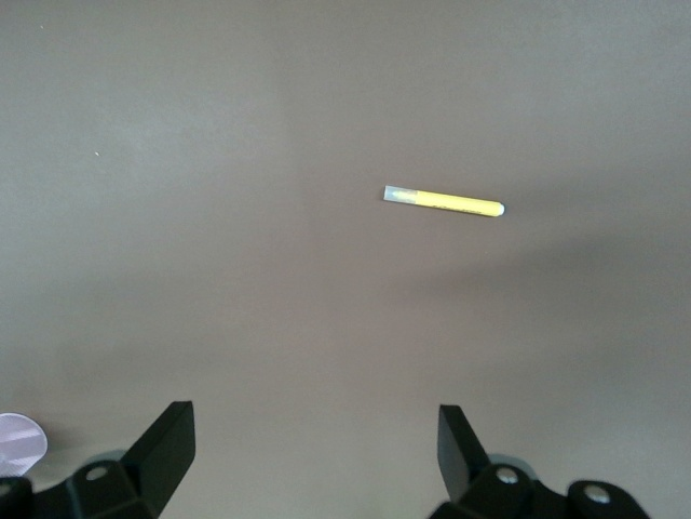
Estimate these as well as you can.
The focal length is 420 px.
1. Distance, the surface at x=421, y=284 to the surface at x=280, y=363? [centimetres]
roughly 20.1 centimetres
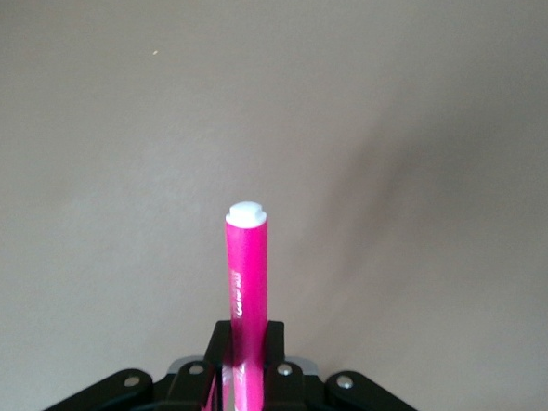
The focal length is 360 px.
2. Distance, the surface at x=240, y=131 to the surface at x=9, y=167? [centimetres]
roughly 25.2 centimetres
